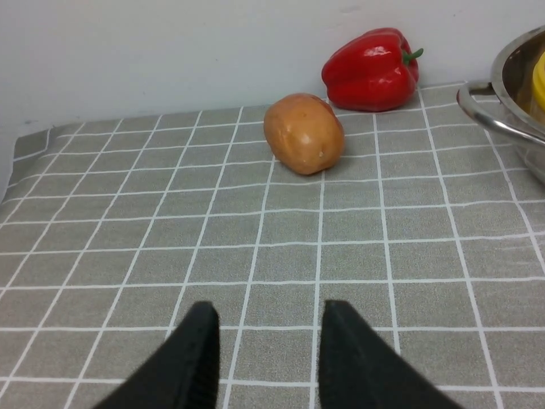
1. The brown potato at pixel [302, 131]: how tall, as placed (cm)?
5.4 cm
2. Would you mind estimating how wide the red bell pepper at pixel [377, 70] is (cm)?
9.0 cm
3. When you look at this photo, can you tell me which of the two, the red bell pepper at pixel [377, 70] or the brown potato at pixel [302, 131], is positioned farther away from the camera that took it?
The red bell pepper
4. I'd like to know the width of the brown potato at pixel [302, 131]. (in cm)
6.0 cm
